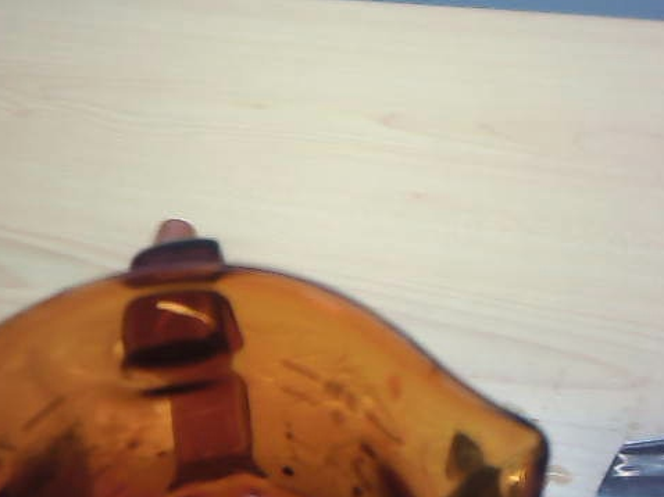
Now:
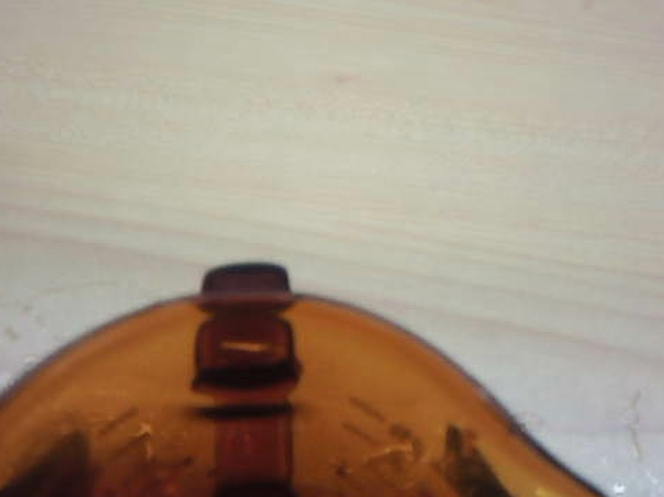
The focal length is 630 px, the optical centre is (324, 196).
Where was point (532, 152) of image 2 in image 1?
[527, 243]
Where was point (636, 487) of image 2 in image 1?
[555, 411]
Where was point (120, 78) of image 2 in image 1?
[293, 197]
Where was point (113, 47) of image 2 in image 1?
[286, 177]
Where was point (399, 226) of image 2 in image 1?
[449, 286]
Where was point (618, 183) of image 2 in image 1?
[575, 262]
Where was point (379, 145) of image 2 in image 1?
[439, 238]
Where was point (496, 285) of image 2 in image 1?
[498, 317]
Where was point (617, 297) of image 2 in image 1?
[562, 325]
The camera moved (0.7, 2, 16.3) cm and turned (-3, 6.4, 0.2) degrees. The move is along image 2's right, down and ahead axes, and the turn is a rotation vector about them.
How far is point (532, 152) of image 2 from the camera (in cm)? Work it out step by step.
Match in image 1: (527, 243)
Lens distortion: small
Corrected for the turn = (527, 243) rotated by (3, -6.4, -0.2) degrees = (451, 208)
Shift in x = 451 - 532 = -81 px
Pixels from centre = 451 - 324 = 127 px
Depth = (focal length * move right - pixels from centre * move ahead) / shift = (630 * 0.7 - 127 * 16.3) / (-81) = (441 - 2070.1) / (-81) = -1629.1 / (-81) = 20.1 cm
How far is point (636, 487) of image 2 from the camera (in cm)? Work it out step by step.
Match in image 1: (555, 411)
Lens distortion: small
Corrected for the turn = (555, 411) rotated by (3, -6.4, -0.2) degrees = (476, 368)
Shift in x = 476 - 636 = -160 px
Pixels from centre = 476 - 324 = 152 px
Depth = (focal length * move right - pixels from centre * move ahead) / shift = (630 * 0.7 - 152 * 16.3) / (-160) = (441 - 2477.6) / (-160) = -2036.6 / (-160) = 12.7 cm
